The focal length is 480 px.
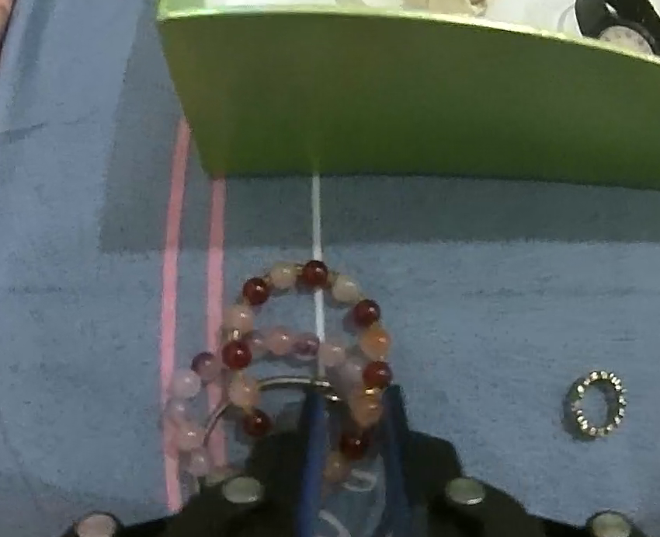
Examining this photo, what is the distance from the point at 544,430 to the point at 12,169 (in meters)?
0.204

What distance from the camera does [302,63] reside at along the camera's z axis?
9.8 centimetres

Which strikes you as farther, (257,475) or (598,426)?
(598,426)

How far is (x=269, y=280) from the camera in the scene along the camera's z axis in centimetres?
14.1

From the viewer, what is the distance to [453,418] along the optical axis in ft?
0.441

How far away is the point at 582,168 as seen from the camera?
149mm

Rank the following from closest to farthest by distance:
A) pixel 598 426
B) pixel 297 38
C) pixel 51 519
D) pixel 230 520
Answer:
pixel 230 520 < pixel 297 38 < pixel 51 519 < pixel 598 426

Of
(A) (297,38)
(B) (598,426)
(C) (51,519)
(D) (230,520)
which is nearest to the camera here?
(D) (230,520)

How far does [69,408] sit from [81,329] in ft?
0.081

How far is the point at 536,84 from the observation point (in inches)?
4.12

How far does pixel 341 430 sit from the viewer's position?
129mm

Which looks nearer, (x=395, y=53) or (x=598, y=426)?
(x=395, y=53)

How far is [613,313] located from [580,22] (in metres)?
0.128

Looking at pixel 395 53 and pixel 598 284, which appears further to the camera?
pixel 598 284

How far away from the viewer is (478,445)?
0.132 metres

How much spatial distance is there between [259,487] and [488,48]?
10.0cm

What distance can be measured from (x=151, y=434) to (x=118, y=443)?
0.036 ft

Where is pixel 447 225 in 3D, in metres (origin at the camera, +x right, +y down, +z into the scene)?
(0.038, -0.014, 0.152)

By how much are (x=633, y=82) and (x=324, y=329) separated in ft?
0.365

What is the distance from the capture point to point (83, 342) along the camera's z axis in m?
0.132

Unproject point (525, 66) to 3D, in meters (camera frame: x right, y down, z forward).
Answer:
(0.045, -0.047, 0.098)

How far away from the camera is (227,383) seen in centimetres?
13.2

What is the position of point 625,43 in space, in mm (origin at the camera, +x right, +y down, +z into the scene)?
(120, -93, 153)
